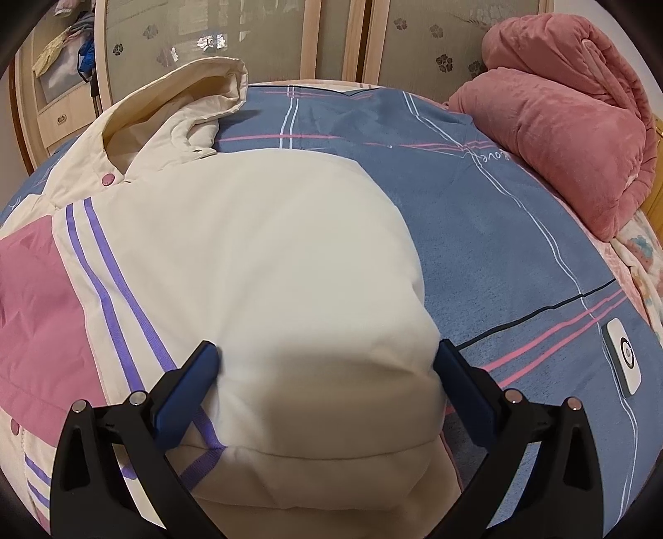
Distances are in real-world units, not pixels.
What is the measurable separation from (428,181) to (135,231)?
0.295 m

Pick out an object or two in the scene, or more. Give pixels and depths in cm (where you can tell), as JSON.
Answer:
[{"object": "blue striped bed", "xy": [497, 231], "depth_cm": 22.2}, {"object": "cream padded jacket", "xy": [257, 265], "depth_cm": 11.3}, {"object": "folded pink blanket", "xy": [568, 120]}, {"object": "hood", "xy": [182, 95], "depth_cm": 28.0}, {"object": "small white controller", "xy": [624, 360]}]

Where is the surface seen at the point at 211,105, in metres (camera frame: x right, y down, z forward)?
(-0.181, -0.256, 0.304)

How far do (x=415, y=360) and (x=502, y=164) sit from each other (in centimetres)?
43.5

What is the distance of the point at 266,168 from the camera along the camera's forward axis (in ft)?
0.479

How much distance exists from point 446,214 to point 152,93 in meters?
0.389

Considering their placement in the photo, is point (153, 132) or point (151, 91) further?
point (153, 132)

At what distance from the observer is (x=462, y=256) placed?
192 mm

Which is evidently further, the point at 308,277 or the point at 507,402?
the point at 308,277

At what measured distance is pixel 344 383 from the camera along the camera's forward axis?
83mm

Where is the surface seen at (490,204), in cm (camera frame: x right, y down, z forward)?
(19.9, -8.1, 26.0)

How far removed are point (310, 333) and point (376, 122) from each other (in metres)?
0.435

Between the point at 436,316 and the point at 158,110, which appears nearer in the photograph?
the point at 436,316

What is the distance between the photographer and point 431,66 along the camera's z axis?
0.670 meters

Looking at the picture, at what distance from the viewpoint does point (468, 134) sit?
405mm

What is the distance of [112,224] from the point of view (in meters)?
0.124

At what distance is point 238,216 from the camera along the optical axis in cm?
12.9

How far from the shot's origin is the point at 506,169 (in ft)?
1.101
